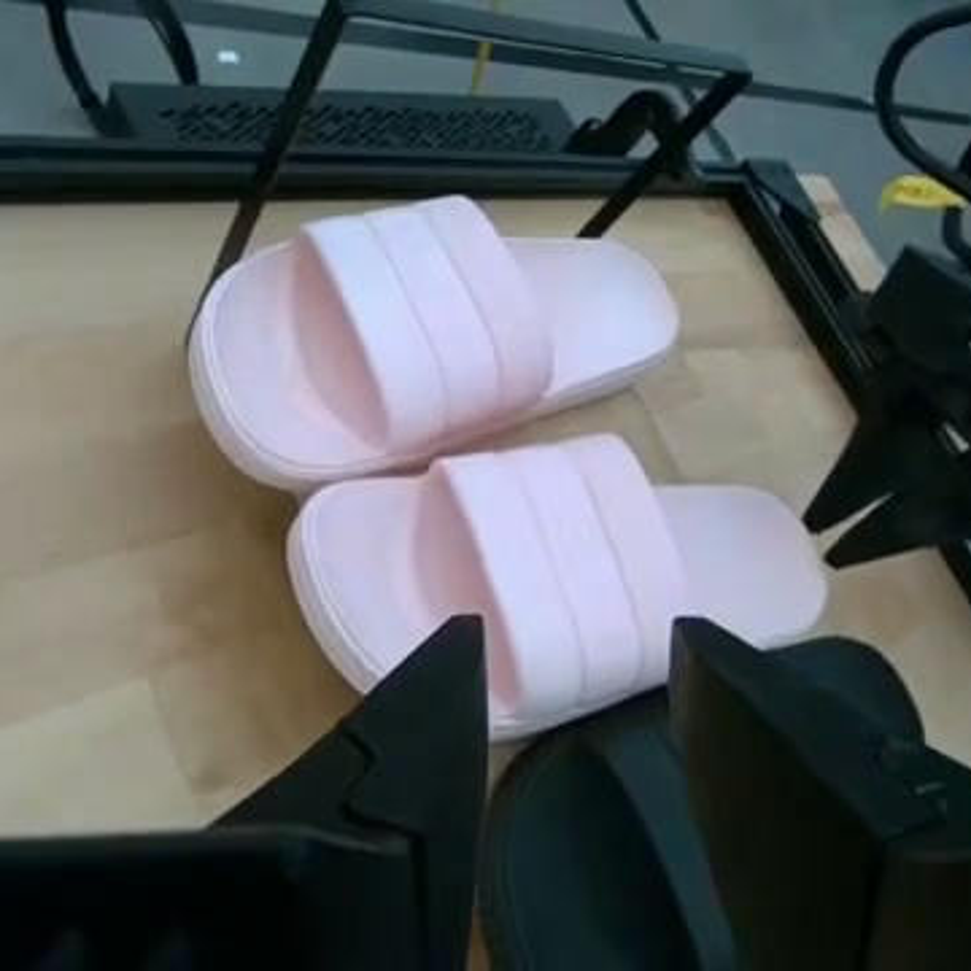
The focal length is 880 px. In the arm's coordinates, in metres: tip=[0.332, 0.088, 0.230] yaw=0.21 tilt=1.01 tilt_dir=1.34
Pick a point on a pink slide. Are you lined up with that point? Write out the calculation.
Pink slide: pixel (400, 333)
Spot straight below the gripper: (124, 863)
Error right in the image ≈ 0.035 m
Error up in the image ≈ 0.165 m
Image right, in the arm's axes = (cos(yaw), sin(yaw)) = (cos(0.21), sin(0.21)) = (0.978, 0.208)
Image up, in the arm's axes = (-sin(yaw), cos(yaw)) = (-0.208, 0.978)
Move = error right · image right + error up · image up = 0.035 · (0.978, 0.208) + 0.165 · (-0.208, 0.978) = (0.000, 0.169) m
New position = tip + move = (0.332, 0.088) + (0.000, 0.169) = (0.332, 0.257) m
Distance to move = √(0.000² + 0.169²) = 0.169 m
Lined up (within 0.02 m)? 0.169 ≥ 0.02, so no
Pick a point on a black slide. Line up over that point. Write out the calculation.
Black slide: pixel (597, 891)
Spot straight below the gripper: (124, 863)
Error right in the image ≈ 0.130 m
Error up in the image ≈ -0.007 m
Image right, in the arm's axes = (cos(yaw), sin(yaw)) = (cos(0.21), sin(0.21)) = (0.978, 0.208)
Image up, in the arm's axes = (-sin(yaw), cos(yaw)) = (-0.208, 0.978)
Move = error right · image right + error up · image up = 0.130 · (0.978, 0.208) + (-0.007) · (-0.208, 0.978) = (0.129, 0.020) m
New position = tip + move = (0.332, 0.088) + (0.129, 0.020) = (0.461, 0.108) m
Distance to move = √(0.129² + 0.020²) = 0.131 m
Lined up to begin with (within 0.02 m)? 0.131 ≥ 0.02, so no
